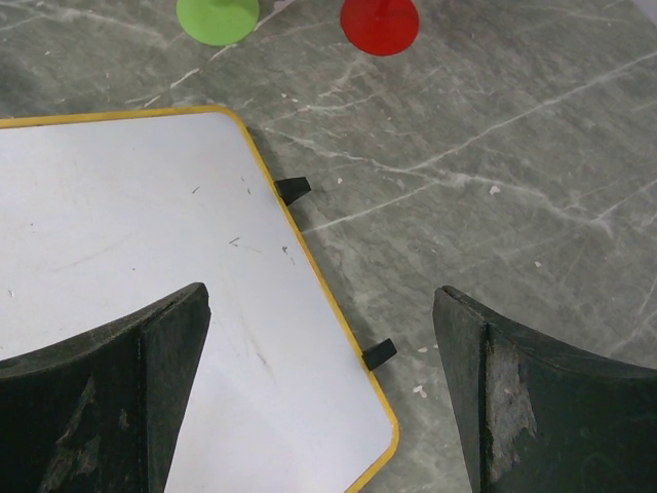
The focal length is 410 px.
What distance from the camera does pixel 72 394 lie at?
0.226ft

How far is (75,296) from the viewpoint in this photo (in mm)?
218

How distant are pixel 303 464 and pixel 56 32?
412 millimetres

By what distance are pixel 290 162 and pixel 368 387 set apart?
19.7 cm

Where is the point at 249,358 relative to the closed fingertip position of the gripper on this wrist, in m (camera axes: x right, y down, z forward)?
(-0.052, 0.057, 0.109)

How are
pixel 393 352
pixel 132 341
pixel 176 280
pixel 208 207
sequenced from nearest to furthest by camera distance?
1. pixel 132 341
2. pixel 176 280
3. pixel 208 207
4. pixel 393 352

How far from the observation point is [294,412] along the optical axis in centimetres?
26.1

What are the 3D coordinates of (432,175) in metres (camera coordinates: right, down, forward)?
(0.087, -0.062, 0.363)

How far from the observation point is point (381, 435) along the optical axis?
0.951 feet

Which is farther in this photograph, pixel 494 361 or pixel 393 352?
pixel 393 352

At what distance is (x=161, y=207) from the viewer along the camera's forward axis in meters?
0.265

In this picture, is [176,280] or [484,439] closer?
[484,439]

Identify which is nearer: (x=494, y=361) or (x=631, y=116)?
(x=494, y=361)

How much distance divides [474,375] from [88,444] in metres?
0.090

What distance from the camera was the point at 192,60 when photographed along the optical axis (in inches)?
14.24

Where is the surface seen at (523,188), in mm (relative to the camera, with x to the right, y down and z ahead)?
(171, -51, 368)

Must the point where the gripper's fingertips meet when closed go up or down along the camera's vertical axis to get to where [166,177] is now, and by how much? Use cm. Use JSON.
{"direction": "up", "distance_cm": 6.2}

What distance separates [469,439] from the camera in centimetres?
11.2

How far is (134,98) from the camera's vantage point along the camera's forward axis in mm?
352

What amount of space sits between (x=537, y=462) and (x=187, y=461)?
199 mm

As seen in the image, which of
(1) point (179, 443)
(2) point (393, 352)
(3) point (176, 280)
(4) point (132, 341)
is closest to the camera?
(4) point (132, 341)

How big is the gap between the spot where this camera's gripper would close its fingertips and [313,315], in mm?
153

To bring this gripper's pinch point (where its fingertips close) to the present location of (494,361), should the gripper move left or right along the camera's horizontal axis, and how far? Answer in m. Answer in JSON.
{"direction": "right", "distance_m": 0.041}

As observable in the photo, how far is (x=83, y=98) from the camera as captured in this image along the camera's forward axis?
0.349 m

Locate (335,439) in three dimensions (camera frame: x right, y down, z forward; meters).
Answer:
(-0.001, 0.131, 0.270)

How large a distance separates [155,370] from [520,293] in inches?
12.84

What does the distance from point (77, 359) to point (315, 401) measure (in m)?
0.218
